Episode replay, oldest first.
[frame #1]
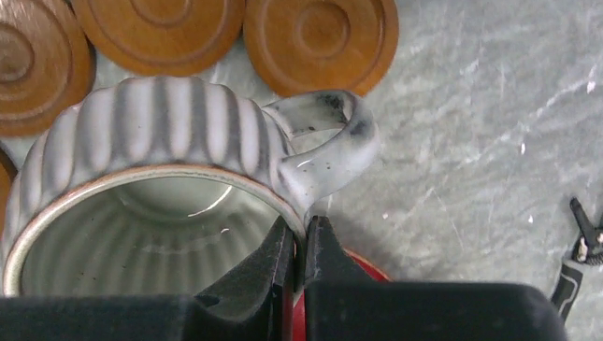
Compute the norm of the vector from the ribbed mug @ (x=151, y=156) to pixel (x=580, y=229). 38.1 cm.
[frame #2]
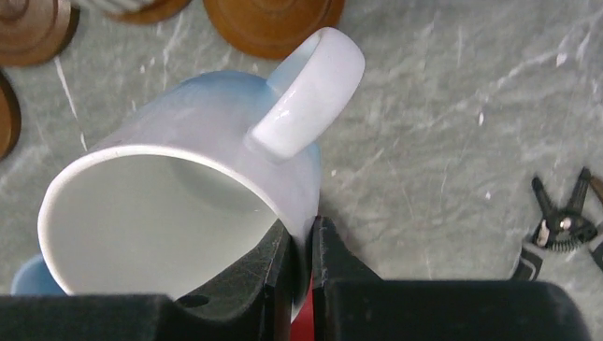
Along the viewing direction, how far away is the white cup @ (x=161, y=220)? 18.2 cm.
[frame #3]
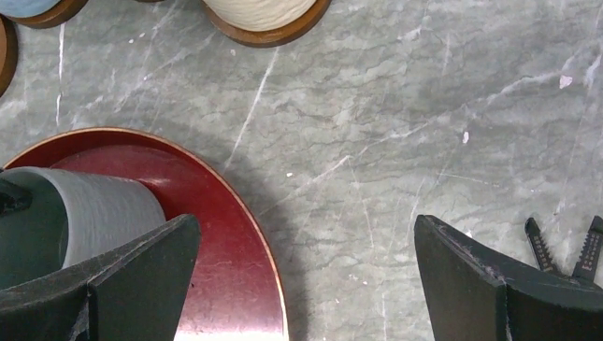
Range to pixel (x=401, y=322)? 28.0 cm.
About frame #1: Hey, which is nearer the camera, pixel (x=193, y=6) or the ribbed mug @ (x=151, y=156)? The ribbed mug @ (x=151, y=156).
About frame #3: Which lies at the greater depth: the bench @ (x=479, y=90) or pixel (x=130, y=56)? Pixel (x=130, y=56).
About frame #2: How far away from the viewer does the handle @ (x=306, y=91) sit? 11.7 cm.
